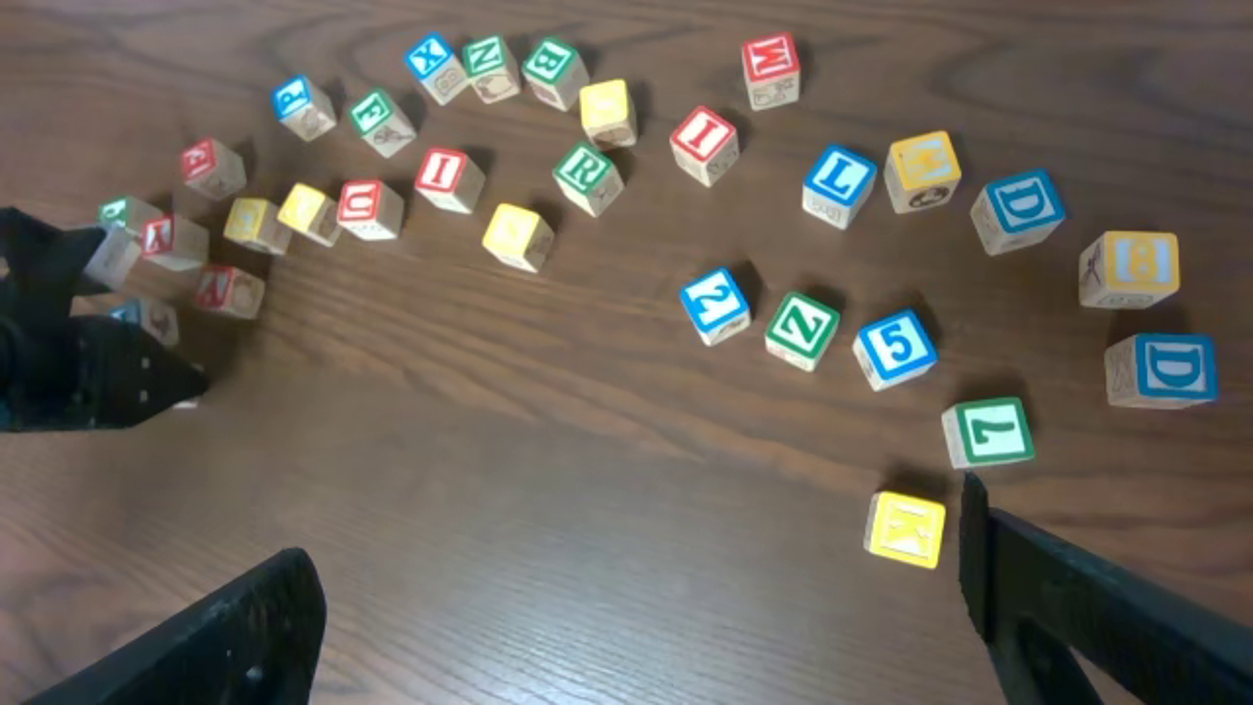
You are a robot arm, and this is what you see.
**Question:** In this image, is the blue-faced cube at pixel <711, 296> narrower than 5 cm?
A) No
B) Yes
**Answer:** B) Yes

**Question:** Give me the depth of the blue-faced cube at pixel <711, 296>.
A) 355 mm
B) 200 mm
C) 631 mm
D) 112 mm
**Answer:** A) 355 mm

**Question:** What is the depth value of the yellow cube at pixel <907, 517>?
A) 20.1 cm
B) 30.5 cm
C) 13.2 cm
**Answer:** B) 30.5 cm

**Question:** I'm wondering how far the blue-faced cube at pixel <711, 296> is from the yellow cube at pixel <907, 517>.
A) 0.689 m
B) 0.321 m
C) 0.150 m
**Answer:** C) 0.150 m

